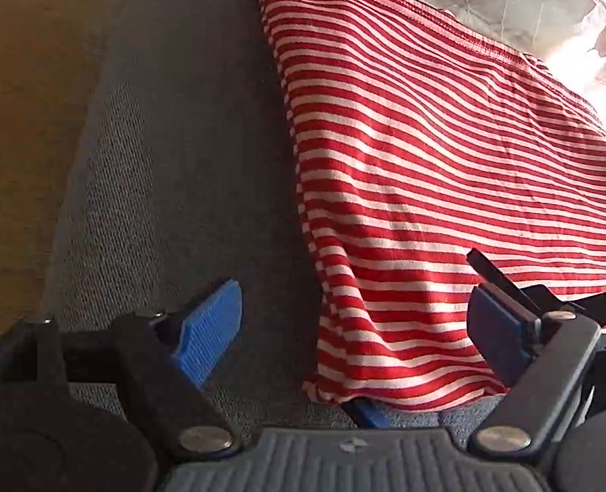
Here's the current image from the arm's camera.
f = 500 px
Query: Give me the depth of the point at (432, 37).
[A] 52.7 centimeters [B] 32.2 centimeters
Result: [B] 32.2 centimeters
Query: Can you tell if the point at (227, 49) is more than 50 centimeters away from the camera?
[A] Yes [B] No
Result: [B] No
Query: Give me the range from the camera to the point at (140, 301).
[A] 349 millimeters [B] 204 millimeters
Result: [B] 204 millimeters
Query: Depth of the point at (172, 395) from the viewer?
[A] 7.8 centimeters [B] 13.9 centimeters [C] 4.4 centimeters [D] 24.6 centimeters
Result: [A] 7.8 centimeters
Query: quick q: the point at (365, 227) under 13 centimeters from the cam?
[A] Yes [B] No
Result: [B] No
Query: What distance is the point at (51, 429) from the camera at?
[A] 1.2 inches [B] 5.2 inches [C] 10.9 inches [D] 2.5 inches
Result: [D] 2.5 inches
